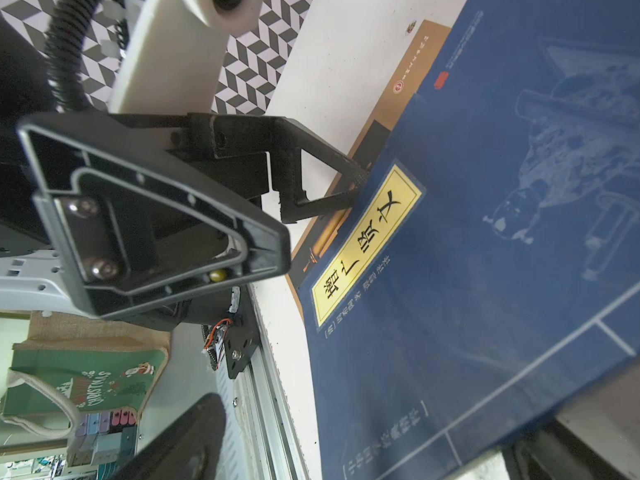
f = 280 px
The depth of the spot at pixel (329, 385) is 142 mm.
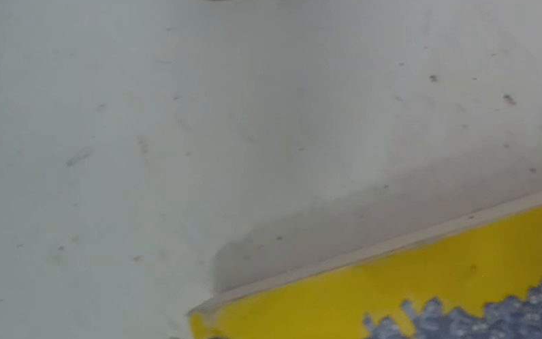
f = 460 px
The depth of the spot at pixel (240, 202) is 159 mm.
